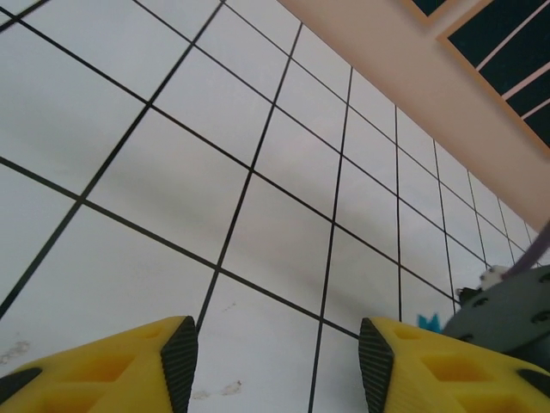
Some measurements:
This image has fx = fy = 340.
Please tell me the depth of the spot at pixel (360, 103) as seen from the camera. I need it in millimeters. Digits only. 483
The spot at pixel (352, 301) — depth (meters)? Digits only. 0.310
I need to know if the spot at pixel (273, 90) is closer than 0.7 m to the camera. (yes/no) yes
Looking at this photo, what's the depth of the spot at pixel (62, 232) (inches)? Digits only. 7.7
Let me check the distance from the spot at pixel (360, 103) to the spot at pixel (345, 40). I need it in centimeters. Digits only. 10.5
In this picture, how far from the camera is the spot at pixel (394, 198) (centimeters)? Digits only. 43.1
